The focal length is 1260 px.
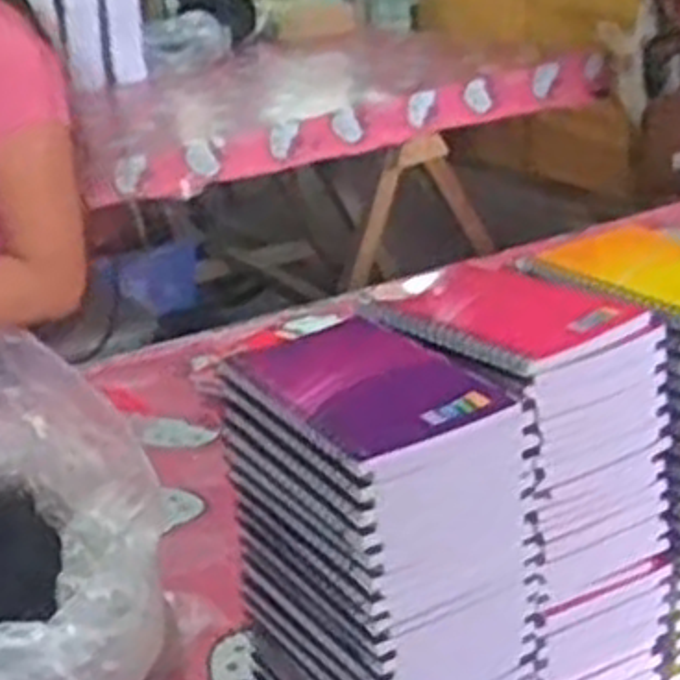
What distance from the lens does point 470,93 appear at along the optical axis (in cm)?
292.7

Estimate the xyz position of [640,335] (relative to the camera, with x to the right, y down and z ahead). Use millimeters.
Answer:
(145, -2, 626)

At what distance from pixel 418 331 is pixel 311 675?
0.179 metres

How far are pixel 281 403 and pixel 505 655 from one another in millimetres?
165

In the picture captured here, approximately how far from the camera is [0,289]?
4.625 feet

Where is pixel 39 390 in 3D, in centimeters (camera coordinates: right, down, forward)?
(-19.9, 3.4, 82.5)

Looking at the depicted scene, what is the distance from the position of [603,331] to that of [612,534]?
0.351 ft

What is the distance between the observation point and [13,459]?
2.721 ft

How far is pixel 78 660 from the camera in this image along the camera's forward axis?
644 mm

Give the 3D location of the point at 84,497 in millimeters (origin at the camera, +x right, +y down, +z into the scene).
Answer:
(-164, 101, 795)

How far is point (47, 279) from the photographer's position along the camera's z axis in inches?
55.15

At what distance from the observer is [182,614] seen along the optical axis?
89.5 centimetres

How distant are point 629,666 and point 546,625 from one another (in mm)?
84

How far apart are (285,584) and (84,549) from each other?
17.4 cm

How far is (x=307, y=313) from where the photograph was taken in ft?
4.809

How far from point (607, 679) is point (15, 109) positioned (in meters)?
0.917

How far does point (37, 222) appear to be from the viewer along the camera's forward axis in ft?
4.458

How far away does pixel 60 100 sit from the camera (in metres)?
1.337
